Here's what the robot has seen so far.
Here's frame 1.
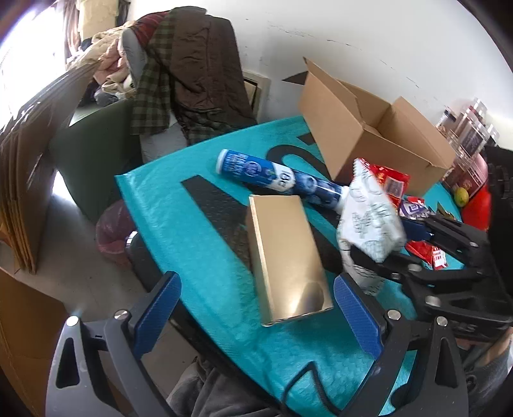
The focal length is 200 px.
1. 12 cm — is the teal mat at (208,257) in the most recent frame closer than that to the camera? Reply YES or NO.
NO
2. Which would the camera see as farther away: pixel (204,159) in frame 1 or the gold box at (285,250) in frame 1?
pixel (204,159) in frame 1
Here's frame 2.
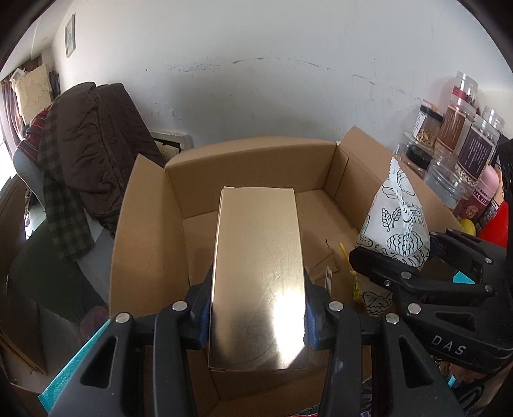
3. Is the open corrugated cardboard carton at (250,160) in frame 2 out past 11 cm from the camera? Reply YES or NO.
YES
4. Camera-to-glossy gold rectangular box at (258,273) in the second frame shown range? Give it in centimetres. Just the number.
9.2
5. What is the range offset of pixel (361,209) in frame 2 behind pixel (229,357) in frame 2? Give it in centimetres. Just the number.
16.5
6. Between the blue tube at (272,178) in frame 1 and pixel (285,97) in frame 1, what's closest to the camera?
blue tube at (272,178) in frame 1
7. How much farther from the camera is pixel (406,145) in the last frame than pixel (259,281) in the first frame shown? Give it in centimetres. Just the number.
15.8
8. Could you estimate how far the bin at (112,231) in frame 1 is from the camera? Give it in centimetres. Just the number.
65.2
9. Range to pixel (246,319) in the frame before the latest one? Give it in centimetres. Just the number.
13.6
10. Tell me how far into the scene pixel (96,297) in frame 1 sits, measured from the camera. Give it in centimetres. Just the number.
66.8
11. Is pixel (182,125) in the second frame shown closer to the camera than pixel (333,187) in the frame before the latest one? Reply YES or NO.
NO
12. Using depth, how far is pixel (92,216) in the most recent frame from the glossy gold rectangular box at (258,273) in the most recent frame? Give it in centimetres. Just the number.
61.7
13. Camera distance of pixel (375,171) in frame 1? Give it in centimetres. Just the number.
20.6
